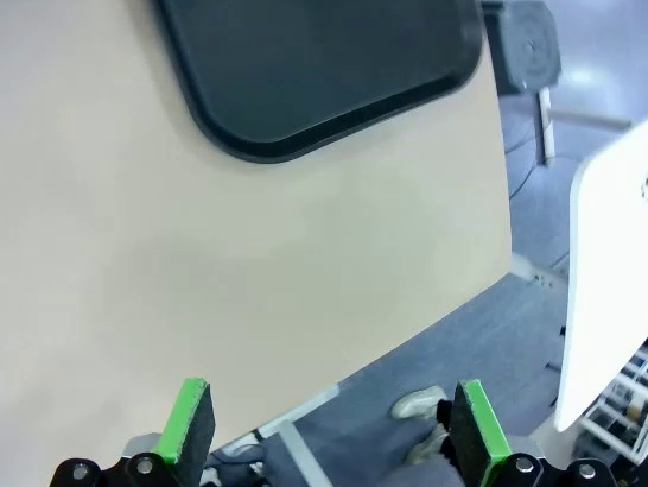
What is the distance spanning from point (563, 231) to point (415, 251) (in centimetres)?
195.7

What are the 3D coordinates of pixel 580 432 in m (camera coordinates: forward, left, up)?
(3.227, -2.398, -1.753)

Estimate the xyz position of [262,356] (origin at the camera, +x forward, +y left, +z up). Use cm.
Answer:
(36.1, 5.4, -9.8)

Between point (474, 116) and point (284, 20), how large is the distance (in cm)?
20.8

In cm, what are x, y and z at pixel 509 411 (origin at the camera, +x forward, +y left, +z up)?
(232.6, -113.8, -102.6)

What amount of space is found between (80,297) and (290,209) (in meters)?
0.173

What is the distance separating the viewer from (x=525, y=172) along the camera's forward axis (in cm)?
172.2

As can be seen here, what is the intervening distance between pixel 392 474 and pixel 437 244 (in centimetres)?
198.4

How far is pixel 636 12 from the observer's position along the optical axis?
6.059 feet

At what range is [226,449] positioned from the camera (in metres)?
1.445

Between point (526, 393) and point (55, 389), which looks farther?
point (526, 393)

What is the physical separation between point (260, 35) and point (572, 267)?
21.33 inches

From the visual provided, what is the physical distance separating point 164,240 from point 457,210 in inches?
10.84

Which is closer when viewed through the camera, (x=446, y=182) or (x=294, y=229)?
(x=294, y=229)

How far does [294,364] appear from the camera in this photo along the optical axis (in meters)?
0.380

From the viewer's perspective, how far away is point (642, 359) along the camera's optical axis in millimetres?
2587

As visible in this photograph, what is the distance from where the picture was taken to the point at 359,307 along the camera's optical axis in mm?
394

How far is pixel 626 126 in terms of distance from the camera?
1277mm

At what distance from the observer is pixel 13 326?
0.253m

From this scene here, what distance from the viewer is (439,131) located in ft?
1.223

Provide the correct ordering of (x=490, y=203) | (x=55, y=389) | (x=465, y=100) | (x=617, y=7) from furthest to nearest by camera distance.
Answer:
(x=617, y=7) → (x=490, y=203) → (x=465, y=100) → (x=55, y=389)

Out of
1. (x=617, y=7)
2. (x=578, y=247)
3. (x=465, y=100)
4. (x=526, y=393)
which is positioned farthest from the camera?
(x=526, y=393)
